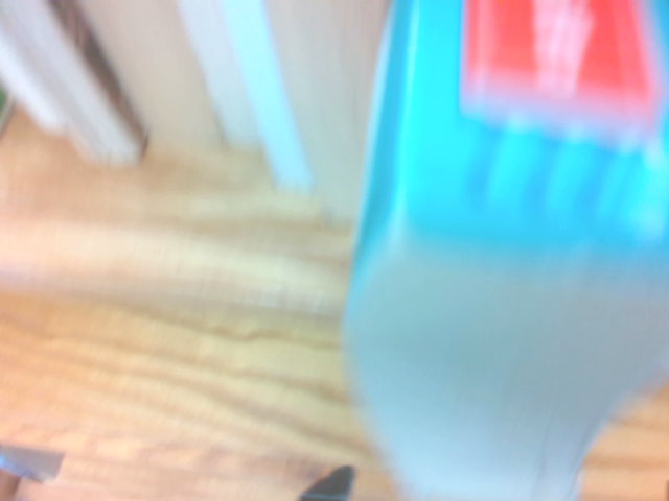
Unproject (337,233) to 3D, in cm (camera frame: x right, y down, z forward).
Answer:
(0.0, -0.3, 18.6)

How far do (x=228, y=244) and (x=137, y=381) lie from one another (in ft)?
1.153

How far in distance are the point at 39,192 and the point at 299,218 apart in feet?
0.252

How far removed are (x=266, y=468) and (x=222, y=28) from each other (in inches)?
15.12

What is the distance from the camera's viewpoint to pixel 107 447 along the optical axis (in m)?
0.471

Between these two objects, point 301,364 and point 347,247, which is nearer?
point 347,247

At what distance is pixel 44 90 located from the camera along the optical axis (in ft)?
0.562

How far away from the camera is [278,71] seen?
0.151 metres

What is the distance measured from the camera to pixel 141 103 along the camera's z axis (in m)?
0.186

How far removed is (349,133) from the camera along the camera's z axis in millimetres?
162

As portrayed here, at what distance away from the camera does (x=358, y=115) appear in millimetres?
156

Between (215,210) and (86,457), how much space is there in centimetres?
35.5

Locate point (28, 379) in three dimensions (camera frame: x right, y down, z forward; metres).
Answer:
(-0.235, 0.104, 0.490)

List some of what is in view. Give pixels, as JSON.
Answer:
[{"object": "book", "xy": [503, 261]}]

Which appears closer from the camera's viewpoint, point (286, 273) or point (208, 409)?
point (286, 273)

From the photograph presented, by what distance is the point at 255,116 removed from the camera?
0.172 meters

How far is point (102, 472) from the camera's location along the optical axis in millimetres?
463
